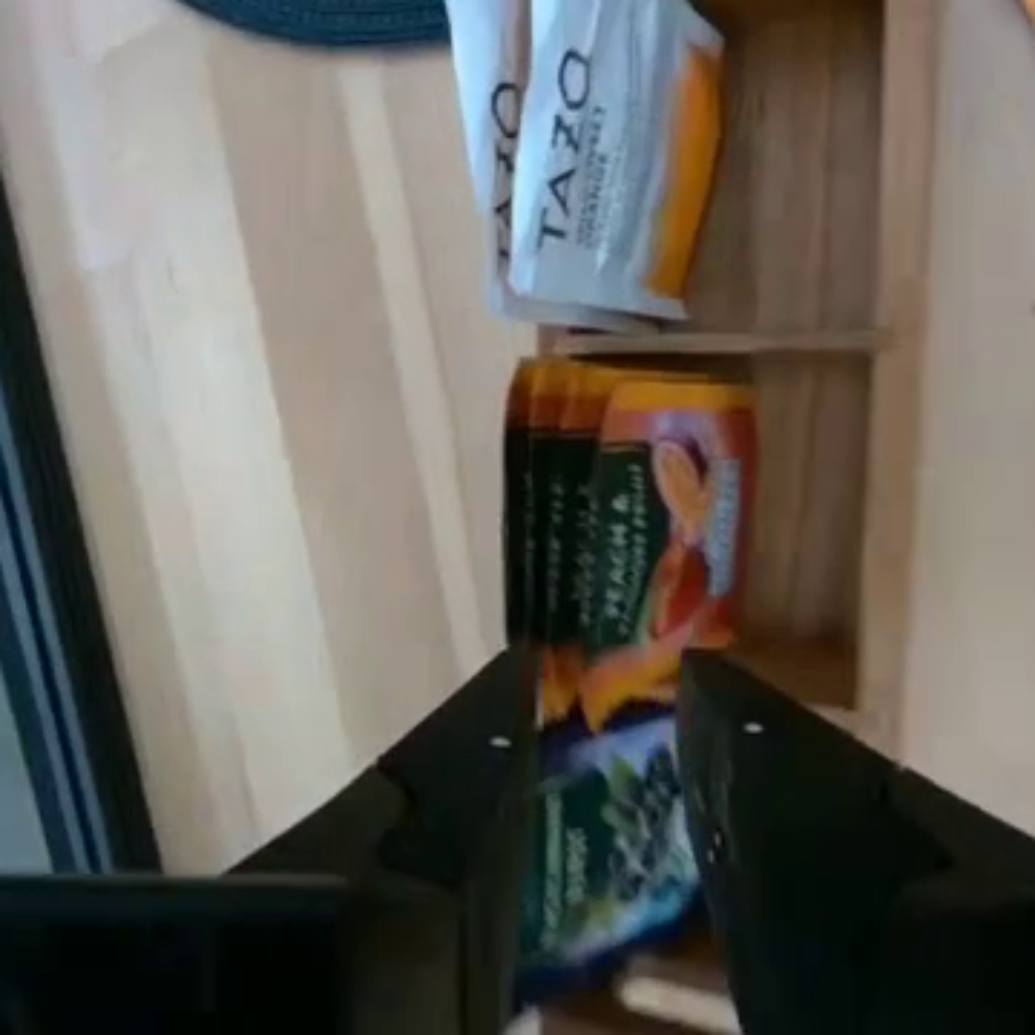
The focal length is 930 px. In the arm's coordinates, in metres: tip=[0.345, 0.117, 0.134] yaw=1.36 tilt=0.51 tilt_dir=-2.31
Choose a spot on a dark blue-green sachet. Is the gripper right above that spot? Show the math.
Dark blue-green sachet: at (590, 846)
Going straight down, the gripper lands at: (811, 554)
Offset right in the picture ≈ -0.038 m
Offset up in the picture ≈ -0.061 m
Picture right, in the arm's axes = (cos(yaw), sin(yaw)) = (cos(1.36), sin(1.36)) = (0.209, 0.978)
Picture up, in the arm's axes = (-sin(yaw), cos(yaw)) = (-0.978, 0.209)
Move = offset right × picture right + offset up × picture up = -0.038 × (0.209, 0.978) + (-0.061) × (-0.978, 0.209) = (0.052, -0.050) m
New position = tip + move = (0.345, 0.117) + (0.052, -0.050) = (0.397, 0.067) m
Distance to move = √(0.052² + (-0.050)²) = 0.072 m
Lined up (within 0.02 m)? 0.072 ≥ 0.02, so no
